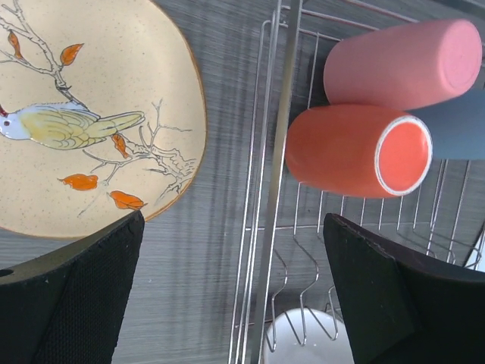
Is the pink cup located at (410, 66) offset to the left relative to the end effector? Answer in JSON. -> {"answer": false}
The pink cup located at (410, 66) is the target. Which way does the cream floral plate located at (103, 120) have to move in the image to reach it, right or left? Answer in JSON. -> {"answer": "right"}
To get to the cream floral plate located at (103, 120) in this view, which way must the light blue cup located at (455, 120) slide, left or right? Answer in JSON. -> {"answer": "left"}
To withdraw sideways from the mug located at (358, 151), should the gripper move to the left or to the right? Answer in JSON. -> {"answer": "left"}
